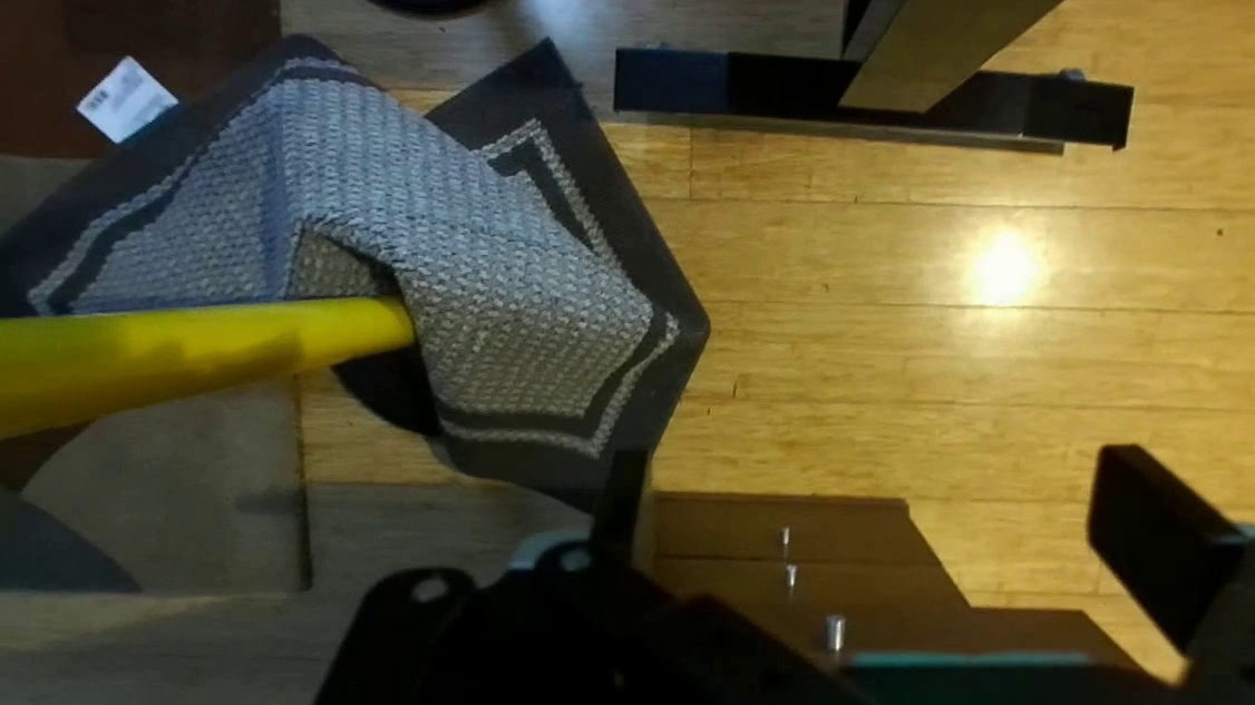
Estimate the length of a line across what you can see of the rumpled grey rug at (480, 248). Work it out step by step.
True size ≈ 84.6 cm
Edges: (137, 132), (709, 326)
Size in the image = sqrt((709 - 137)^2 + (326 - 132)^2) = 604 px
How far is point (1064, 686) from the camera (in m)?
0.094
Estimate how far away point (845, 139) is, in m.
1.120
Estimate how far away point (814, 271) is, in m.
1.146
